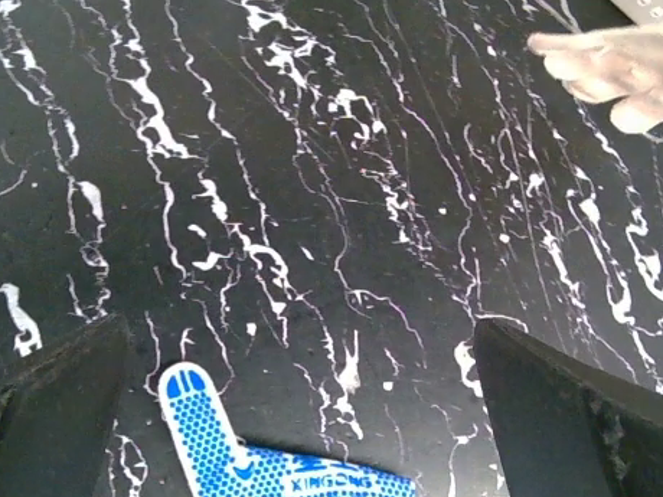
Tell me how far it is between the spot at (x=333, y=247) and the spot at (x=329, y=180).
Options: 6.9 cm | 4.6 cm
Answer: 4.6 cm
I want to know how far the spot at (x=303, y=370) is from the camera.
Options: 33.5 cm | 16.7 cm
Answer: 33.5 cm
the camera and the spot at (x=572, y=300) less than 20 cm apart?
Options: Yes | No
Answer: No
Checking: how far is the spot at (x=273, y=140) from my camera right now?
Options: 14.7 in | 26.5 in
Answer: 14.7 in
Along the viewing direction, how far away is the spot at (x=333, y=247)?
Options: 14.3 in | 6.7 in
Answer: 14.3 in
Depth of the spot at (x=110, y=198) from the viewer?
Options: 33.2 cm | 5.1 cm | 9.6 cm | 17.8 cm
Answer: 33.2 cm
